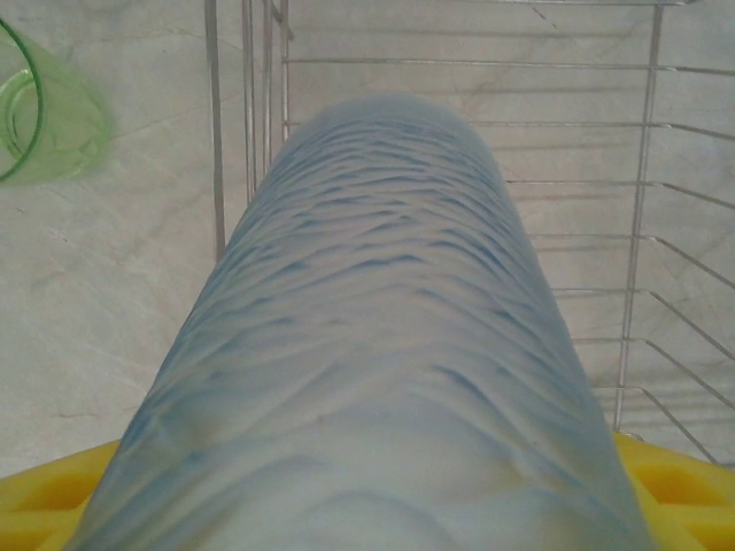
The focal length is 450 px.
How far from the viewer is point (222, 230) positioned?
25.9 cm

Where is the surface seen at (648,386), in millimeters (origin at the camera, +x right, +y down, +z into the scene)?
(192, 73, 298)

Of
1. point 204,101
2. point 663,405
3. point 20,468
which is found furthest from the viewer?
point 663,405

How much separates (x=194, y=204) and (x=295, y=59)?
98 mm

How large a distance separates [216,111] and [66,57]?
0.082 meters

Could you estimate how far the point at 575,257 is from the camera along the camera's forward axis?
0.278 metres

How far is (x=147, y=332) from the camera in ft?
0.870

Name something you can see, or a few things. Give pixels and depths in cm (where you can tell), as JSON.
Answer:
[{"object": "translucent green cup", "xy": [47, 108], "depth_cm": 17.2}, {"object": "frosted blue ribbed plastic tumbler", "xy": [379, 323]}]

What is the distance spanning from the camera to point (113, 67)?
0.239 metres

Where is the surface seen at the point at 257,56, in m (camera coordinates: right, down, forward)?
(-0.056, -0.120, 0.245)

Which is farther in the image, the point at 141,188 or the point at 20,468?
the point at 20,468

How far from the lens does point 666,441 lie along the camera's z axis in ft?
1.005

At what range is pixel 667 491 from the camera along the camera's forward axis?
6.8cm

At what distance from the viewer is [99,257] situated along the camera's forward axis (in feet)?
0.839

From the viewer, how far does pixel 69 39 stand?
0.236 m

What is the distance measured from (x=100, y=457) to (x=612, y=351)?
302 mm

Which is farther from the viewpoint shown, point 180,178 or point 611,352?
point 611,352

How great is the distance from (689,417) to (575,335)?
10.6 cm
